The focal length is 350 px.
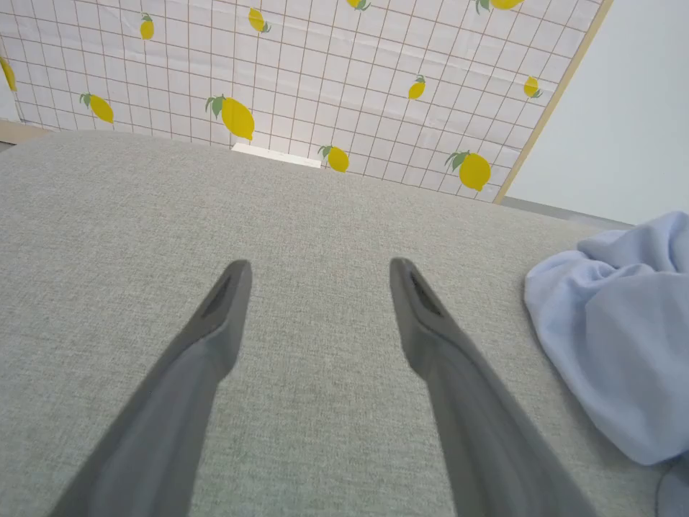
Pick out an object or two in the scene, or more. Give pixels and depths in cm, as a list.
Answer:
- pale wall (675, 93): 94.5 cm

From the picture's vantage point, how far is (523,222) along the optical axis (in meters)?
0.369

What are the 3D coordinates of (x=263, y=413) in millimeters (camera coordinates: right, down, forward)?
(-35, 67, 151)

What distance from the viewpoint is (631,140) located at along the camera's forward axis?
40.47 inches

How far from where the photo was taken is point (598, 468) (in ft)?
0.567

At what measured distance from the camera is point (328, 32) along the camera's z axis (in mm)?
686

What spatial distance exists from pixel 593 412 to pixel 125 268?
25.8cm

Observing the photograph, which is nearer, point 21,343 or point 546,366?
point 21,343

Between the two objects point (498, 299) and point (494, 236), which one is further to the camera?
point (494, 236)

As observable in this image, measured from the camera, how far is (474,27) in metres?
0.687

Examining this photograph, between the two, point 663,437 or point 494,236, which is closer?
point 663,437

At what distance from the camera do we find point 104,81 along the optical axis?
2.401 ft

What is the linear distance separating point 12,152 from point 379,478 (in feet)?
1.292

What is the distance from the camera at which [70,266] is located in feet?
0.601

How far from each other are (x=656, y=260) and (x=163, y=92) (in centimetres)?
89.3

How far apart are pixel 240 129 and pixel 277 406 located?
0.790 metres

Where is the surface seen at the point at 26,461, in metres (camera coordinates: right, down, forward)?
(-0.117, 0.076, 0.114)

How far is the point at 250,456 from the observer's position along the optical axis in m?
0.137
